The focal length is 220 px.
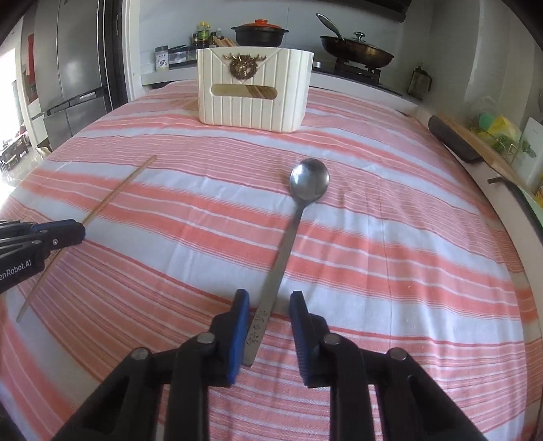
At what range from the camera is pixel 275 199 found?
189mm

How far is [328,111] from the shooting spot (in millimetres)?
403

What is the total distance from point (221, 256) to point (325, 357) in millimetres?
97

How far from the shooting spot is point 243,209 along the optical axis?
0.582 ft

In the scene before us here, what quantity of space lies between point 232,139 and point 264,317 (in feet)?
0.728

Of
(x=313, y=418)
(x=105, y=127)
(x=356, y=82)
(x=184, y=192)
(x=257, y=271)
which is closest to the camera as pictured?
(x=313, y=418)

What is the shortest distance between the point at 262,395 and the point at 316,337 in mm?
47

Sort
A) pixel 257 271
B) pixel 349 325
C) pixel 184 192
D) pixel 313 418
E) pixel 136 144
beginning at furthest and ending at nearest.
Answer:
pixel 136 144
pixel 184 192
pixel 257 271
pixel 349 325
pixel 313 418

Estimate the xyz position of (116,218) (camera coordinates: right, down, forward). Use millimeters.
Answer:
(-137, -4, 159)

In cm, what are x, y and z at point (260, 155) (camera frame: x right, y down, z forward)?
(-1.3, -7.4, 24.3)

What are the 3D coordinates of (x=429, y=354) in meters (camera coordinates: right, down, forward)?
(0.105, 0.085, 0.096)

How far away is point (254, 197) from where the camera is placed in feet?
0.623

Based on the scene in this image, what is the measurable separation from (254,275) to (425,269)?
0.138 meters

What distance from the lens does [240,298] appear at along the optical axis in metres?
0.103

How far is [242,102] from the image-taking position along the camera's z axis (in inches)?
10.84

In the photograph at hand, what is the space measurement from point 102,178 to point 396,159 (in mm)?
394

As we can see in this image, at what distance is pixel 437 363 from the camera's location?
0.296 ft

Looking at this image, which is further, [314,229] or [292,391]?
[314,229]

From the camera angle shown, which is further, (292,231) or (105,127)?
(105,127)

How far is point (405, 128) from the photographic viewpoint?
0.432 meters

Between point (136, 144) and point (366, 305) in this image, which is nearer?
point (366, 305)

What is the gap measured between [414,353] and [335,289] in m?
0.072

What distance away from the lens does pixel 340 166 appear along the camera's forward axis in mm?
242
